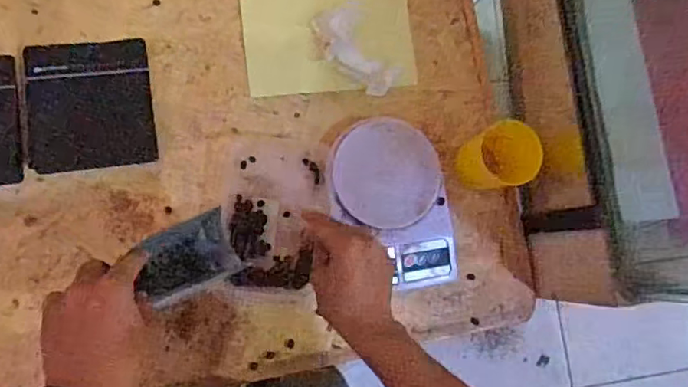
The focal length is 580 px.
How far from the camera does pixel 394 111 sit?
2.355ft

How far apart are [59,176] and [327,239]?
32.2 cm

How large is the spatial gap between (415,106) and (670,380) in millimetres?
1287

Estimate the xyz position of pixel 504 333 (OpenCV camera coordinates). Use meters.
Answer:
(0.392, 0.344, 1.475)

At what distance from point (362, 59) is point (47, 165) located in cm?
38.7

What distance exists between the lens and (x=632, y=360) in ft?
5.073

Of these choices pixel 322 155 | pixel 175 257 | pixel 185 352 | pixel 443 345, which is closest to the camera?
pixel 175 257

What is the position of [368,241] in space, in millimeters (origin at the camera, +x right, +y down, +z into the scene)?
(21, 44, 538)

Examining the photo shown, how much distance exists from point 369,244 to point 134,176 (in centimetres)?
29.4

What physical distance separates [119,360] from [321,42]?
0.442 m

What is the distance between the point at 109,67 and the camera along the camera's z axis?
2.143 ft

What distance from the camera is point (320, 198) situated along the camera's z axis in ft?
2.212

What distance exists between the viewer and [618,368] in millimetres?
1530

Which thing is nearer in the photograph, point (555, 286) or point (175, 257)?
point (175, 257)

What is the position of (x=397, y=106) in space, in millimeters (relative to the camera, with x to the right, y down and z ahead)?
(65, -108, 718)

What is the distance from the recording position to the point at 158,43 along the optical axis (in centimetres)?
67.5

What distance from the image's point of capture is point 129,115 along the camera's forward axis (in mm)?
658

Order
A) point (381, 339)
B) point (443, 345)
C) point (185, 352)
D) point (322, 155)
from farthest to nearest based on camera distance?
point (443, 345) > point (322, 155) > point (185, 352) > point (381, 339)

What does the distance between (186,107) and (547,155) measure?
43.9cm

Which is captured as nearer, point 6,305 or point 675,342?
point 6,305

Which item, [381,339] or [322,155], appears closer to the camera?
[381,339]

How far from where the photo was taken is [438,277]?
0.694 m

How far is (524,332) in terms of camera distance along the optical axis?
4.887 feet
